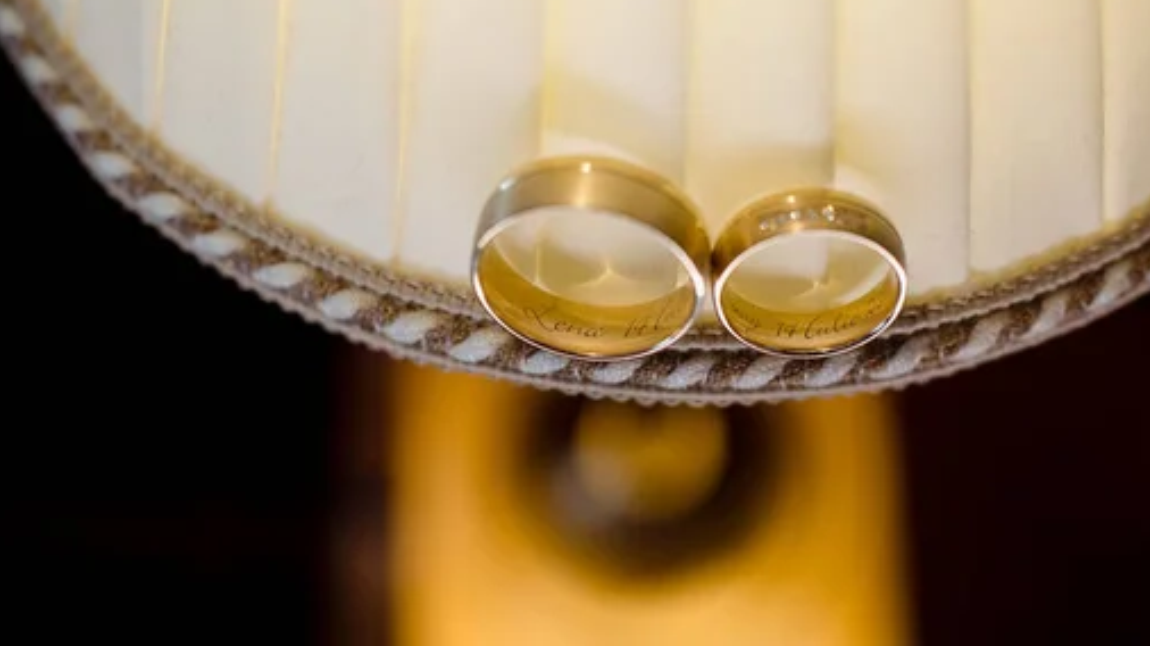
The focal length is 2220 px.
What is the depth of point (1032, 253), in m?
0.224
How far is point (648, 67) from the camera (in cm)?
20.4
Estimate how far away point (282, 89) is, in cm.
21.3
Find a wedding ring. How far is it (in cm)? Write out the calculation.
Location: (592, 258)
Edges: (476, 237), (705, 278)
Size in the image = sqrt((705 - 476)^2 + (278 - 237)^2) = 233 px
True size ≈ 2.2 cm
Depth = focal length * true size / size in the image = 2220 * 2.2 / 233 = 21.0 cm
